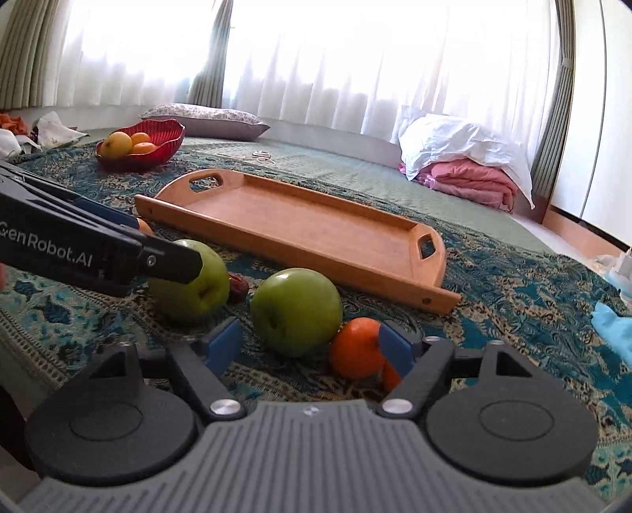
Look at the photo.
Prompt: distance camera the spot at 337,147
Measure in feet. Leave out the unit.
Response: 5.7

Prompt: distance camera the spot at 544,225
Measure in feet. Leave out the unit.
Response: 4.3

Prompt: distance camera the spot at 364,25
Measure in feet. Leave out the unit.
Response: 4.5

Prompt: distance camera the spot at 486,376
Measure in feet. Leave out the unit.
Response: 0.2

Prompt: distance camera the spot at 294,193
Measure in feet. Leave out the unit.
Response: 1.7

